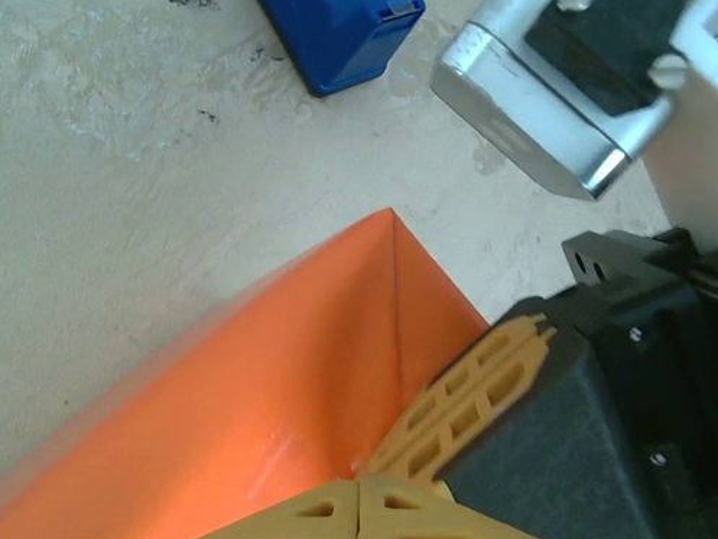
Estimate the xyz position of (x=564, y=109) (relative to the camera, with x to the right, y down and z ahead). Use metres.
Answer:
(0.037, -0.029, 0.102)

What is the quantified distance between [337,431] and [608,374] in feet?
0.219

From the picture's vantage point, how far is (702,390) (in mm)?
103

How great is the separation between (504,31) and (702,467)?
0.292ft

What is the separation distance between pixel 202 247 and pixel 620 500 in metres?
0.235

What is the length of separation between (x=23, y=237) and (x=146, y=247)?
0.053 m

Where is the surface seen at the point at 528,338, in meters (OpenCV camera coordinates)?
(0.037, 0.015, 0.124)

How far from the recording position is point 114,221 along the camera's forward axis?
0.888ft

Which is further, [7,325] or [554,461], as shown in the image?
[7,325]

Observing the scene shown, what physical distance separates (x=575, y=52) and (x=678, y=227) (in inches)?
2.27

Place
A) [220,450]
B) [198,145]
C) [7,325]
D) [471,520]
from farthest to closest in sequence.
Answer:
[198,145] → [7,325] → [220,450] → [471,520]

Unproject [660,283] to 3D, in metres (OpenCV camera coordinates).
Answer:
(0.057, 0.003, 0.106)

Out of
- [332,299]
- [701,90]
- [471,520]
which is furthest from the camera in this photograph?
[332,299]

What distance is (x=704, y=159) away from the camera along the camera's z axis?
108 mm

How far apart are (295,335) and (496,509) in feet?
0.213

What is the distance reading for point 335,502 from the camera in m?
0.080

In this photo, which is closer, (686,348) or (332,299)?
(686,348)

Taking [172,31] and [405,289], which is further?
[172,31]

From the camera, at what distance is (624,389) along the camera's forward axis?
0.104 m

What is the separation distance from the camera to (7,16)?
0.269 m

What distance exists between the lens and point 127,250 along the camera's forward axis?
0.271 metres

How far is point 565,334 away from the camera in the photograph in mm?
111

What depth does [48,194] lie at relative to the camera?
0.259 metres
